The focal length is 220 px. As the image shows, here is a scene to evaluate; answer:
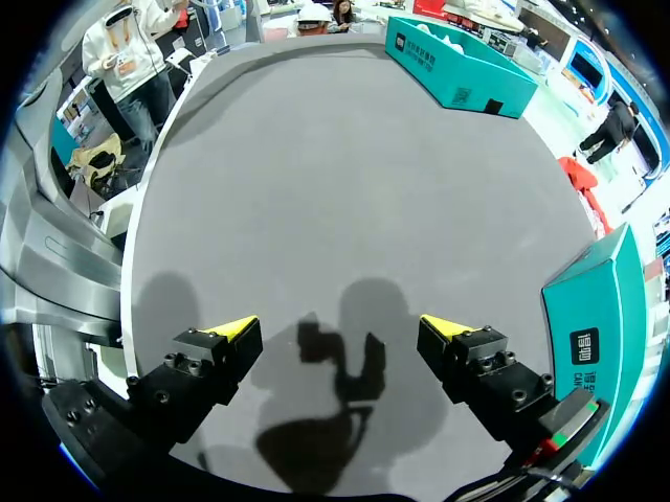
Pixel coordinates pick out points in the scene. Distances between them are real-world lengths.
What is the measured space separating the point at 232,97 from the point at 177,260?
38.6 cm

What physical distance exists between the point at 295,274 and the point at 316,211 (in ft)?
0.268

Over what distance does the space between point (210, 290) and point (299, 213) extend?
0.146 meters

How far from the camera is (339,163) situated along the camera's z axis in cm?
30.2

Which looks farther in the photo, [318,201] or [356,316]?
[318,201]

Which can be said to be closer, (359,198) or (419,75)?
(359,198)

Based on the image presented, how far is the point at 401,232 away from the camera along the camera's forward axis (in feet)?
0.857

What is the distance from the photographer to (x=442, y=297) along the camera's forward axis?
0.230 metres

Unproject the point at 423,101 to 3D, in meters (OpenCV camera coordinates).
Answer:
(0.178, -0.294, 0.381)

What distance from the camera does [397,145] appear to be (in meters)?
0.319

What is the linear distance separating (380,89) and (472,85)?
0.670 ft

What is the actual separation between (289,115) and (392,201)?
0.246 meters

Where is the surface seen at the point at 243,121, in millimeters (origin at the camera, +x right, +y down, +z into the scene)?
(-181, -223, 347)

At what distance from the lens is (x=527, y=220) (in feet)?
0.896

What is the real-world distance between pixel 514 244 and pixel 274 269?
0.336 meters

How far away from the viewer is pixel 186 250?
249mm

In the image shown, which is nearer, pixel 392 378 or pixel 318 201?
pixel 392 378

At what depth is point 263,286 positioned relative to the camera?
0.770 feet

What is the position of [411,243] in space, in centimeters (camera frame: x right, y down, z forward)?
(8.6, 0.4, 25.6)

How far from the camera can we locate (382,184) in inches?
11.34

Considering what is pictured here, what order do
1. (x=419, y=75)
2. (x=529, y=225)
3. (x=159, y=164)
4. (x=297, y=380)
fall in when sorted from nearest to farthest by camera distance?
(x=297, y=380) → (x=529, y=225) → (x=159, y=164) → (x=419, y=75)

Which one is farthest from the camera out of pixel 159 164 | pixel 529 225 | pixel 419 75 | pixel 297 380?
pixel 419 75

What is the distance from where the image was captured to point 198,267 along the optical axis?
0.241 metres
